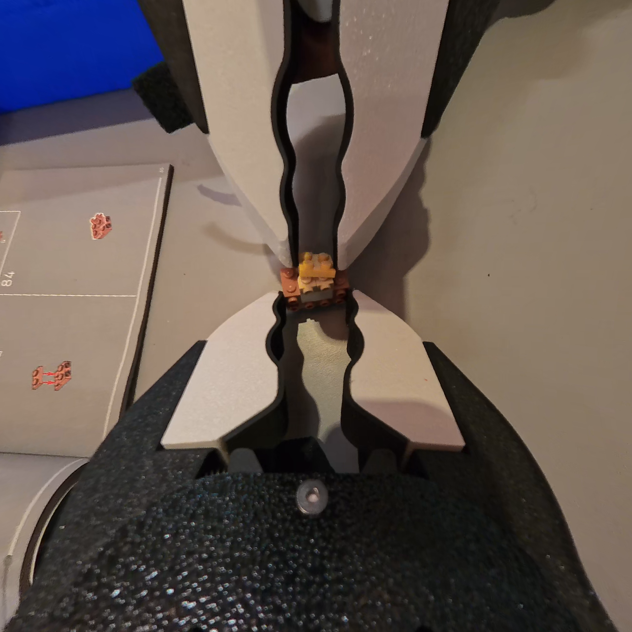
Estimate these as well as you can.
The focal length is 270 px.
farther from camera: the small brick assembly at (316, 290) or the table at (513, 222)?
That's the table.
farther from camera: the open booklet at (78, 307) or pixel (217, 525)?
That's the open booklet at (78, 307).
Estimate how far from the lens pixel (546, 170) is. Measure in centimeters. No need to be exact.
About 16 centimeters.
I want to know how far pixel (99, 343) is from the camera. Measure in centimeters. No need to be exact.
15 centimeters, roughly.
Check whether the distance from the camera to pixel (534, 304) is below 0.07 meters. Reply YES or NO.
NO
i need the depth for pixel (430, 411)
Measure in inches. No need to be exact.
Approximately 3 inches.
